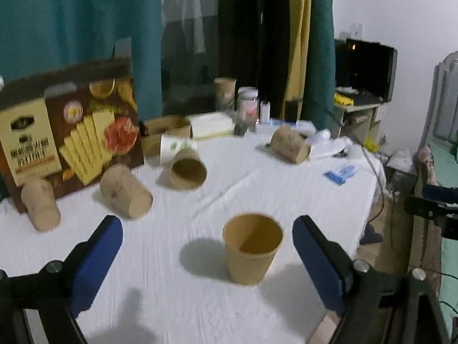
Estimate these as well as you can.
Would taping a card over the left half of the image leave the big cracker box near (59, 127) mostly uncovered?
no
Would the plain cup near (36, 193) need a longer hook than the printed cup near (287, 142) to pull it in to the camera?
no
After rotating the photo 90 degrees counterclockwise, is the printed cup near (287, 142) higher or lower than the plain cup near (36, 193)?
higher
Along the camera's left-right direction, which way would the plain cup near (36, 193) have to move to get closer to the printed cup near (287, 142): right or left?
right
